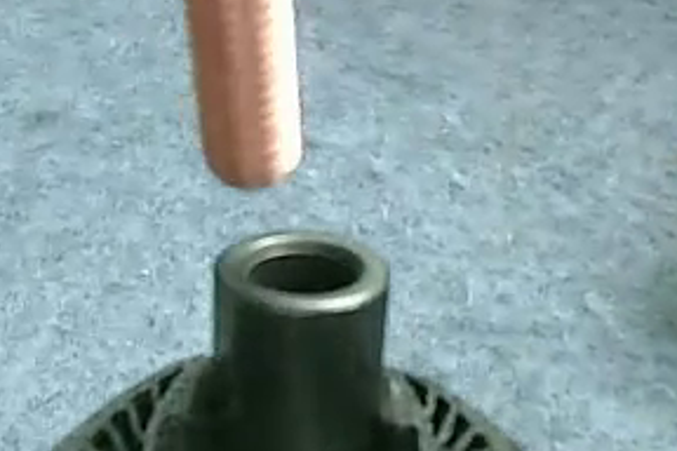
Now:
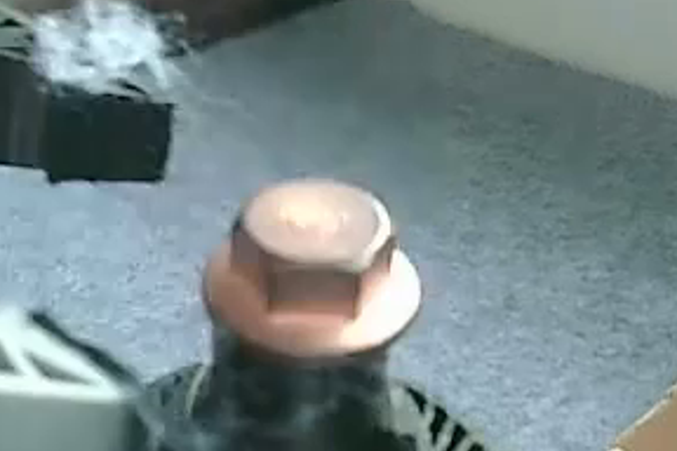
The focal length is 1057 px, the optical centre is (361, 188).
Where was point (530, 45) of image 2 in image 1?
out of view
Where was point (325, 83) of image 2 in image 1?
out of view
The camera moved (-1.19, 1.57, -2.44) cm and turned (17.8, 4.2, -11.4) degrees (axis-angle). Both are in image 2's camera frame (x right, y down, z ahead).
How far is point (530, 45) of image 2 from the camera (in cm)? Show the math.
Same point in image 1: out of view, so can't triangulate
Estimated depth ≈ 72.1 cm
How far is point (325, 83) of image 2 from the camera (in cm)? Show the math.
Same point in image 1: out of view, so can't triangulate
Estimated depth ≈ 70.4 cm
